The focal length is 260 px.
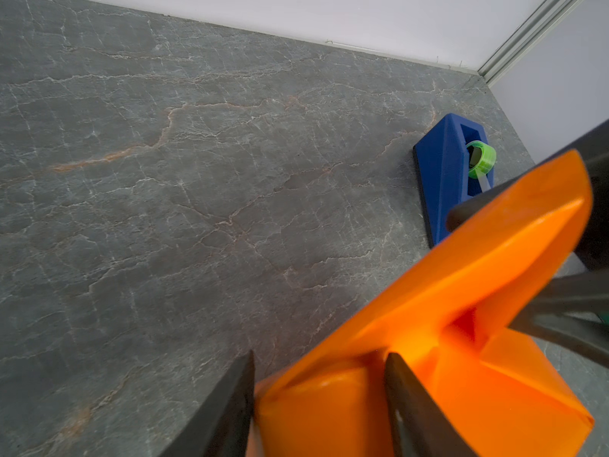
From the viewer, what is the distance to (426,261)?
8.4cm

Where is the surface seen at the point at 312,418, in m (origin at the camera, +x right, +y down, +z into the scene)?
(0.003, 0.056, 0.082)

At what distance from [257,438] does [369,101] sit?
1.275ft

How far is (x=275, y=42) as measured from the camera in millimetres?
349

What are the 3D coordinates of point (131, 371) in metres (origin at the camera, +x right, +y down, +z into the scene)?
(-0.114, 0.088, 0.176)

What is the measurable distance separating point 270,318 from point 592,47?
0.695 metres

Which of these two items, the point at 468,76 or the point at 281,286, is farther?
the point at 468,76

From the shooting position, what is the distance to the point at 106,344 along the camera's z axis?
177mm

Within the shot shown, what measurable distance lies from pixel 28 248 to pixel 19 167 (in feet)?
0.203

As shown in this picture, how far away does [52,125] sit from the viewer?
0.217 meters

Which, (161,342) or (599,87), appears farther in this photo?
(599,87)

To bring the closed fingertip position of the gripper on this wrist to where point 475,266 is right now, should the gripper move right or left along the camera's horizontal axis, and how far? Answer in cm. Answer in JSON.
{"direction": "right", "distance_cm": 5.0}

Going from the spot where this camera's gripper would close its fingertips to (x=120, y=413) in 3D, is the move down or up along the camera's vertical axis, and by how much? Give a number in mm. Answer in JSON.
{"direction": "down", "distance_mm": 58}

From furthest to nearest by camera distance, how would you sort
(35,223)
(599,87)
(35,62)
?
(599,87)
(35,62)
(35,223)

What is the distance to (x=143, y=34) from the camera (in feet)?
0.923

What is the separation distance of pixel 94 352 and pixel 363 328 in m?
0.185

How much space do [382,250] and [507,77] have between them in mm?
569

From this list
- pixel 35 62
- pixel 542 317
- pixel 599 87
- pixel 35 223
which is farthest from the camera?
pixel 599 87

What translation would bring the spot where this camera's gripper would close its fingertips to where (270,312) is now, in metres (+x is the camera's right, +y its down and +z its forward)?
(-0.030, 0.016, 0.123)

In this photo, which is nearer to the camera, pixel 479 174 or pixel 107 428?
pixel 107 428

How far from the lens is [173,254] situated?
210 mm

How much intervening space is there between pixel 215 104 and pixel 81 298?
0.203 m

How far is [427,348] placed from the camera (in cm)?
10.3

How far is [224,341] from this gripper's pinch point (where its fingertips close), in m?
0.126

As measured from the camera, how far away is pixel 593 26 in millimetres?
434

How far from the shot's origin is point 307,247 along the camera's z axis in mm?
251

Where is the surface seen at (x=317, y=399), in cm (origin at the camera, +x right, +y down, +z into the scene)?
(0.4, 5.1, 8.3)
